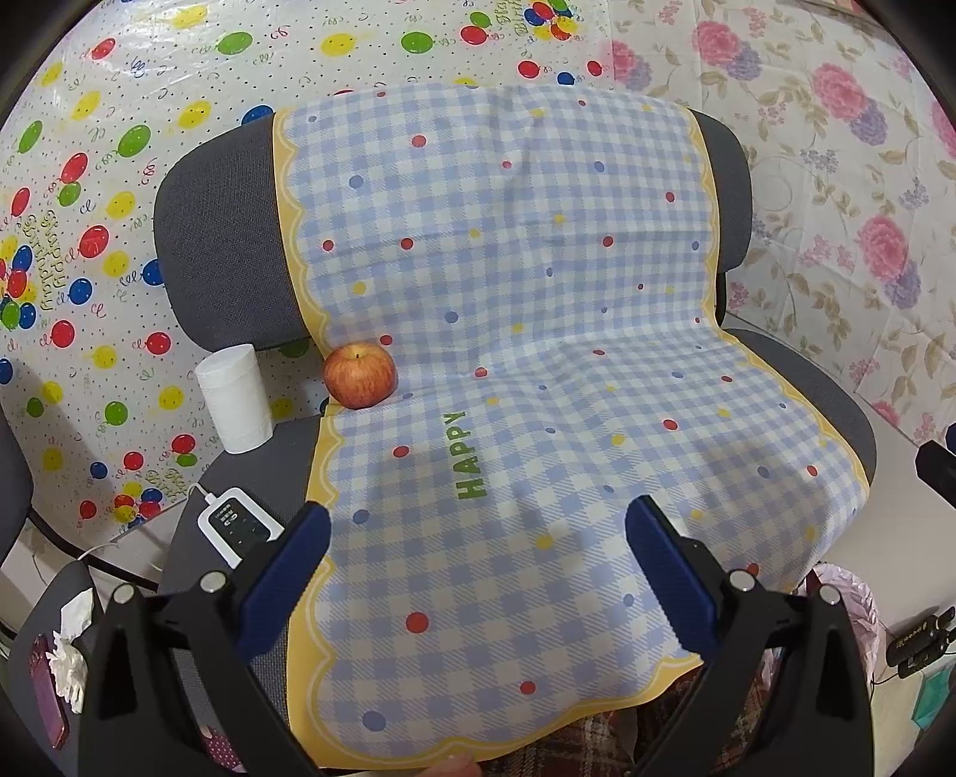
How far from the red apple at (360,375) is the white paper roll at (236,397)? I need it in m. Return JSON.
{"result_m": 0.140}

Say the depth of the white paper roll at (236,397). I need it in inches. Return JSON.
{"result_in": 12.9}

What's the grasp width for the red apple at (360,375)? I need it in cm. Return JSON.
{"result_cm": 8.0}

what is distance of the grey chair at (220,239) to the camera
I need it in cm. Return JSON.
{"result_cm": 29.8}

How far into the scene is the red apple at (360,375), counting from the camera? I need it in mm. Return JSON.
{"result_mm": 379}

